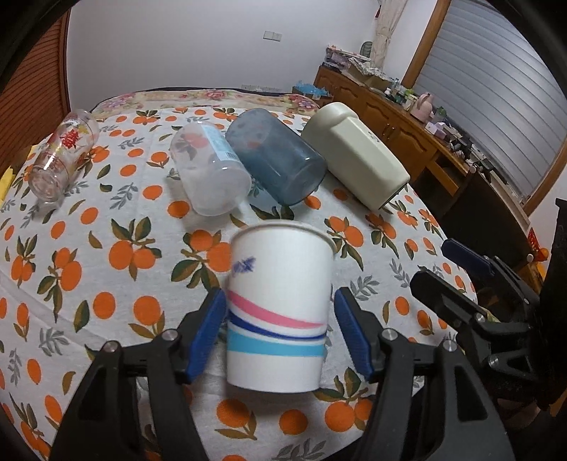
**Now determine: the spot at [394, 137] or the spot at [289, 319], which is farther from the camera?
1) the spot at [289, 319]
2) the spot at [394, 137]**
2)

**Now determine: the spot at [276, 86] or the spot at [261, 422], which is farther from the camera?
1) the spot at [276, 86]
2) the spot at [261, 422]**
1)

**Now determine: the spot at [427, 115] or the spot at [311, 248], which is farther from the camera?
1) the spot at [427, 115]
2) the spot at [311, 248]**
1)

